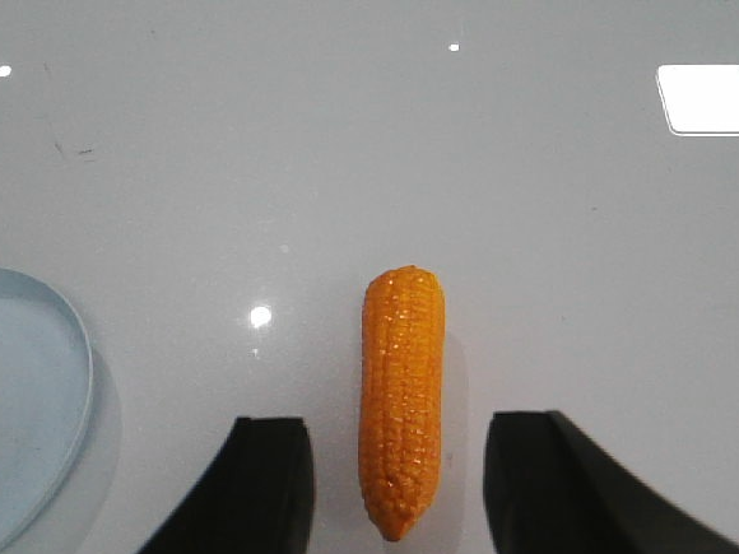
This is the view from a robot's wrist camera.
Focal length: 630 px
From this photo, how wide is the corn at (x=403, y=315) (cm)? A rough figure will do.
4 cm
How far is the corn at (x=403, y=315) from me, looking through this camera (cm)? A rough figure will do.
31 cm
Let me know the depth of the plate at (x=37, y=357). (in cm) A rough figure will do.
36 cm
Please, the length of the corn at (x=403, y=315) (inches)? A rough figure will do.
5 in
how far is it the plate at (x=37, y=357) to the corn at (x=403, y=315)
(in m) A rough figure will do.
0.21 m
